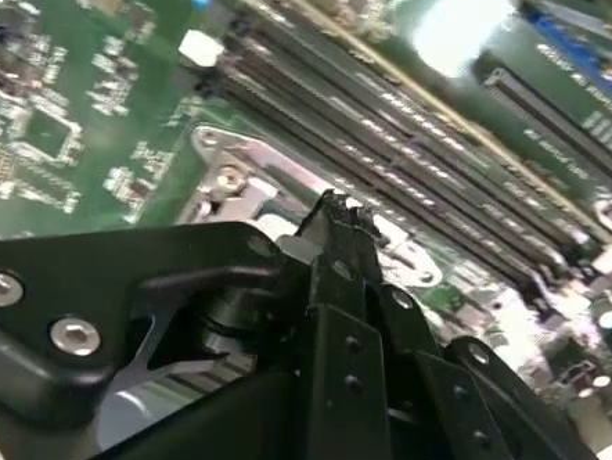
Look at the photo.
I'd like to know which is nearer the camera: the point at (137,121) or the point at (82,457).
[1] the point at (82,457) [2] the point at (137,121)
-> 1
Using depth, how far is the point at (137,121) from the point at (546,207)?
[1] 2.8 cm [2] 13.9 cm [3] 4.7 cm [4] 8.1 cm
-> 2
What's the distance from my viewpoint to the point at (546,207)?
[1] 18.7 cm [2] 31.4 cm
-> 1
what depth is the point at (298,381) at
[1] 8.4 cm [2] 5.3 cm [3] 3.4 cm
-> 1
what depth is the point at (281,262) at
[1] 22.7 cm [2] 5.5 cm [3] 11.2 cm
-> 3
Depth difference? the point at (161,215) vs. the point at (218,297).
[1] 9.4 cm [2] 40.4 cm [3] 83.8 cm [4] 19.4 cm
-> 1
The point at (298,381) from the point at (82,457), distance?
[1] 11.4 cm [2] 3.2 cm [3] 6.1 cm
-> 2
